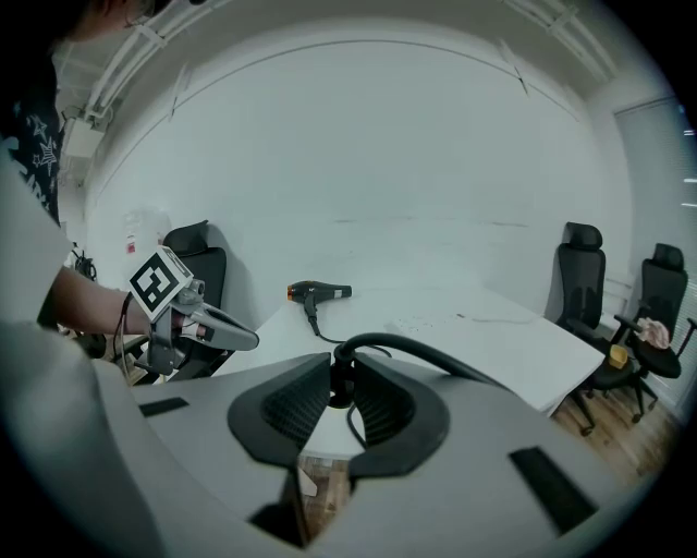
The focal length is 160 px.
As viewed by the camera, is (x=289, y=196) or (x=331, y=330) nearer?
(x=331, y=330)

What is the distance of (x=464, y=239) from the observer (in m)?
0.640

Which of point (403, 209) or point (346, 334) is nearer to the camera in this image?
point (346, 334)

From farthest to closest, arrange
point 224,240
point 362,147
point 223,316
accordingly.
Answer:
point 224,240 > point 362,147 > point 223,316

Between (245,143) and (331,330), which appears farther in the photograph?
(245,143)

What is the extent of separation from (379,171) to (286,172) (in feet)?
1.302

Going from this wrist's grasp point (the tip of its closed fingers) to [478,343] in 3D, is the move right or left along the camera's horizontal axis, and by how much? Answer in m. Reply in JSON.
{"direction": "right", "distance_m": 0.315}

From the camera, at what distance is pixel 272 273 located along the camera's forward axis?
0.738 meters

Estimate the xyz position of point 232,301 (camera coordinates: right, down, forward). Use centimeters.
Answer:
(-63.2, 14.1, 79.4)

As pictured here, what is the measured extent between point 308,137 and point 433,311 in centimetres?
85.2

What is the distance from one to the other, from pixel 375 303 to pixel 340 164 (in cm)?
58.0

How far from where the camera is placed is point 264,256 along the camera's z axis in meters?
0.723

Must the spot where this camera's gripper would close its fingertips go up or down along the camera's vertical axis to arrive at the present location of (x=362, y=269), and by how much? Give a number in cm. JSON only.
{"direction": "up", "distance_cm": 7.9}

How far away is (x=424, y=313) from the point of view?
1.604 feet

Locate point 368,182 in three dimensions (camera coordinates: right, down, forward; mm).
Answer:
(86, -382, 619)

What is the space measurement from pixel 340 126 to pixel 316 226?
0.455 metres

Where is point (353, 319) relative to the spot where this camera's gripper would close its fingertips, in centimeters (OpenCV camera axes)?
(2.4, 8.0, 38.0)

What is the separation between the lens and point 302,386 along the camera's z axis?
74 mm

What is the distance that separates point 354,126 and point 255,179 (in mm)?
500

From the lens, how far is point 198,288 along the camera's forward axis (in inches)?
7.87

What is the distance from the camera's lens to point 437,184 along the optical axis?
59.8cm

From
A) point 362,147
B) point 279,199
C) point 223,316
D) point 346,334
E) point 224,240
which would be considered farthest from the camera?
point 224,240

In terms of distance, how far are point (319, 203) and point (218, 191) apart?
1.837ft

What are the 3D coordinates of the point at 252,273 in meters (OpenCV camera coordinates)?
(-0.471, -0.014, 0.747)

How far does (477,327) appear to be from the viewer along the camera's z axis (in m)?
0.372

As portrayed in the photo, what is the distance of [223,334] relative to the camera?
0.182m

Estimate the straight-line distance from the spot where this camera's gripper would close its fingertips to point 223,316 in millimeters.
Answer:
225
